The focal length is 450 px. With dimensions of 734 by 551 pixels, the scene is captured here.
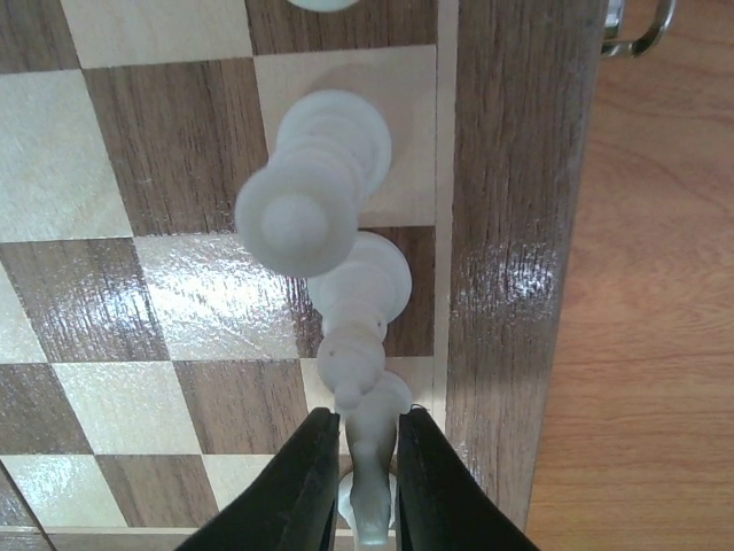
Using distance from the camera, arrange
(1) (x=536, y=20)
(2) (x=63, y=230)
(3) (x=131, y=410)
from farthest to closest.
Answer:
(3) (x=131, y=410), (2) (x=63, y=230), (1) (x=536, y=20)

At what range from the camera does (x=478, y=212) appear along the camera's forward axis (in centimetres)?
8.3

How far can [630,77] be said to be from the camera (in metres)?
0.093

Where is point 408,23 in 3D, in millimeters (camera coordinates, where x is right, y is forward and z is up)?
(6, 70, 39)

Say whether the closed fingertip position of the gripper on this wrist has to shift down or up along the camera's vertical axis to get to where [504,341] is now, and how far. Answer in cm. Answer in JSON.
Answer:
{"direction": "up", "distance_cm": 2.0}

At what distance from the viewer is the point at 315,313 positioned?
9.5 centimetres

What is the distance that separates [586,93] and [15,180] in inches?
4.10

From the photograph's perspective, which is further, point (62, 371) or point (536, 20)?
point (62, 371)

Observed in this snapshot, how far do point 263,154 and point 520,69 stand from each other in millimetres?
46

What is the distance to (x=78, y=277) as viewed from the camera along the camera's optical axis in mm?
94

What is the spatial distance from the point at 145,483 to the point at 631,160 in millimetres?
150

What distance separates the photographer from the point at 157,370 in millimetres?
104

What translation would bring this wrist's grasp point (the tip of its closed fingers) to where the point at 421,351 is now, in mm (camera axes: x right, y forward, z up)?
(11, 3, 17)

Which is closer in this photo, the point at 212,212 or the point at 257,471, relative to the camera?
the point at 212,212

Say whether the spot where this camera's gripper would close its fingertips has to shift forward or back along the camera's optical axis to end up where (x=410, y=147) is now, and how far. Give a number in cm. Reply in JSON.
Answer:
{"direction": "back", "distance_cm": 1.7}

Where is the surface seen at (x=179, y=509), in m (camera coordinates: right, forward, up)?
(-0.054, 0.128, -0.067)

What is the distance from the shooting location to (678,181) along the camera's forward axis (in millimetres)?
103

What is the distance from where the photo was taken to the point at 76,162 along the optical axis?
3.24 inches

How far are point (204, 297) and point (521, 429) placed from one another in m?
0.079

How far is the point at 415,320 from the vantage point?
0.095 m

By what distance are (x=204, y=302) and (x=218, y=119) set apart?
0.125 ft

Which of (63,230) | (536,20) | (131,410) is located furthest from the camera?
(131,410)

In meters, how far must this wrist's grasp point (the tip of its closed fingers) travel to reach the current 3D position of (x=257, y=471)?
0.043

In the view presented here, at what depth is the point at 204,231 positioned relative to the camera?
0.287 ft

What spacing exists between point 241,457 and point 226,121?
0.084 m

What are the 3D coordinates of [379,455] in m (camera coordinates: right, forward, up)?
(0.002, 0.086, -0.035)

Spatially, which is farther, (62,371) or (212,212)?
(62,371)
